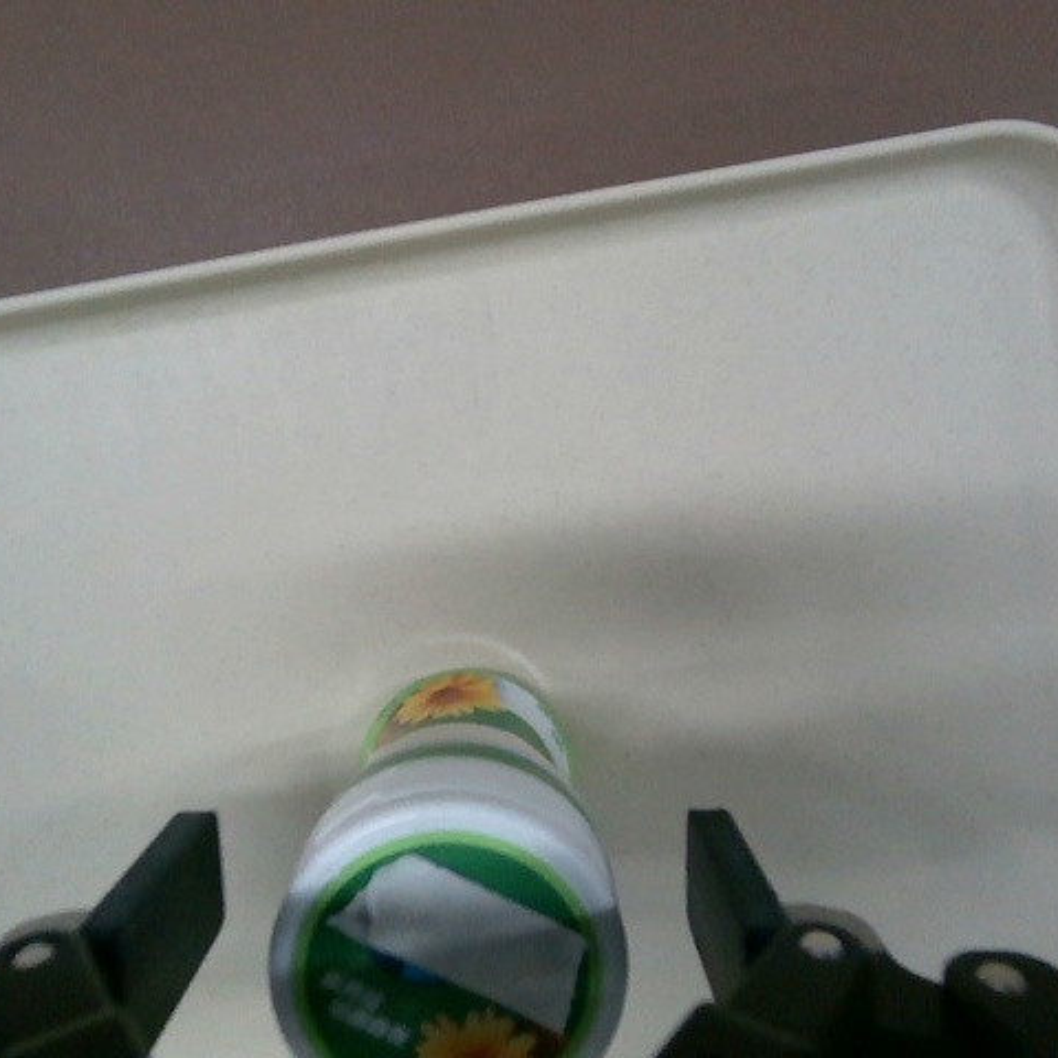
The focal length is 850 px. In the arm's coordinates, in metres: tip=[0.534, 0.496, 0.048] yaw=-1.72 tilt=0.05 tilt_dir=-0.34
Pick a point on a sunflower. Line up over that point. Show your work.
Sunflower: pixel (459, 693)
Where the gripper would land: (457, 821)
Offset right in the image: about -0.001 m
Offset up in the image: about 0.015 m
Image right, in the arm's axes = (cos(yaw), sin(yaw)) = (cos(-1.72), sin(-1.72)) = (-0.149, -0.989)
Image up, in the arm's axes = (-sin(yaw), cos(yaw)) = (0.989, -0.149)
Move = offset right * image right + offset up * image up = -0.001 * (-0.149, -0.989) + 0.015 * (0.989, -0.149) = (0.015, -0.001) m
Goal = tip + move = (0.534, 0.496) + (0.015, -0.001) = (0.549, 0.495) m
Distance to move = sqrt(0.015^2 + (-0.001)^2) = 0.015 m
Lined up already (within 0.02 m)? 0.015 < 0.02, so yes
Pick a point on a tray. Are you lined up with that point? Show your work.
Tray: pixel (776, 450)
Where the gripper would land: (457, 821)
Offset right in the image: about 0.076 m
Offset up in the image: about 0.067 m
Image right, in the arm's axes = (cos(yaw), sin(yaw)) = (cos(-1.72), sin(-1.72)) = (-0.149, -0.989)
Image up, in the arm's axes = (-sin(yaw), cos(yaw)) = (0.989, -0.149)
Move = offset right * image right + offset up * image up = 0.076 * (-0.149, -0.989) + 0.067 * (0.989, -0.149) = (0.055, -0.085) m
Goal = tip + move = (0.534, 0.496) + (0.055, -0.085) = (0.589, 0.411) m
Distance to move = sqrt(0.055^2 + (-0.085)^2) = 0.101 m
Lined up (within 0.02 m)? 0.101 >= 0.02, so no
